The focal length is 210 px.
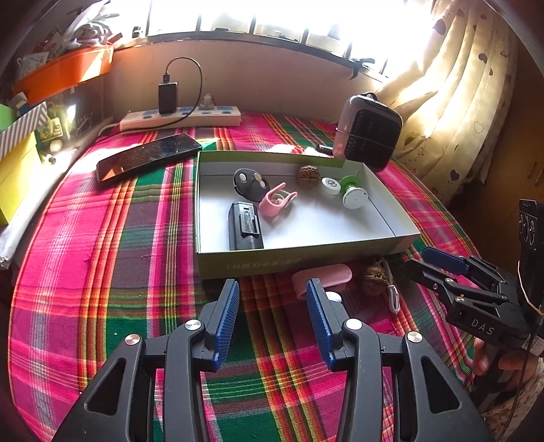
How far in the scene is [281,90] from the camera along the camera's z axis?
478 mm

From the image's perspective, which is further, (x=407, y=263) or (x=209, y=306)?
(x=407, y=263)

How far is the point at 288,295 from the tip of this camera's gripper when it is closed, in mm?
42

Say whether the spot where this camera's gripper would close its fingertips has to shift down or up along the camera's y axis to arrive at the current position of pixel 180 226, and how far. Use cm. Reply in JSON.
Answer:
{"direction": "up", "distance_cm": 3.9}

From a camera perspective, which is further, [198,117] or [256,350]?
[198,117]

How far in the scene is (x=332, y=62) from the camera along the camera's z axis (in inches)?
16.76

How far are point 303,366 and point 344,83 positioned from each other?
663 mm

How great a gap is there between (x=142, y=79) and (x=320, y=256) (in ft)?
1.94

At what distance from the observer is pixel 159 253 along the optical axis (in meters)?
0.17

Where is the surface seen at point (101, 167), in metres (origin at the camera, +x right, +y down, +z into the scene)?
(-0.240, -0.090, 0.213)

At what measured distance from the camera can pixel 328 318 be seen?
82mm

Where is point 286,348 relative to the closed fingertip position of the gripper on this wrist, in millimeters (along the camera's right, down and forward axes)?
(11, 50, 5)

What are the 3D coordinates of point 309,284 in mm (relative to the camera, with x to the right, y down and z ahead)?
(21, 29, 113)

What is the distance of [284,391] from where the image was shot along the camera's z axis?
11.3cm

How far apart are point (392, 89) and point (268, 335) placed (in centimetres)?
66.9

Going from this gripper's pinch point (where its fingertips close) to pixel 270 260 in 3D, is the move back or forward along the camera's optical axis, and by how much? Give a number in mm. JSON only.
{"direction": "forward", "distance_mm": 26}

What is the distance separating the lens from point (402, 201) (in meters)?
0.32

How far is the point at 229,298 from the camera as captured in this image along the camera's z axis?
0.10 meters

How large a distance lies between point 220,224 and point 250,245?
0.177ft

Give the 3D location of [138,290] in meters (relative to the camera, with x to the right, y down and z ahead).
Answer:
(-0.107, 0.047, 0.139)

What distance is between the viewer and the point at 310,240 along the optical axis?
0.21 metres

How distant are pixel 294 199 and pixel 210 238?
0.11 meters

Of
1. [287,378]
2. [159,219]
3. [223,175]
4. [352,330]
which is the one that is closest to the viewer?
[352,330]

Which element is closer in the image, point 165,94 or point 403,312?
point 403,312

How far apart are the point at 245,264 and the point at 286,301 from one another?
0.04 metres

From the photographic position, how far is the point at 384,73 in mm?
460

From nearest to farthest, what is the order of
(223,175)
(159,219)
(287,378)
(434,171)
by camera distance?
(287,378)
(159,219)
(223,175)
(434,171)
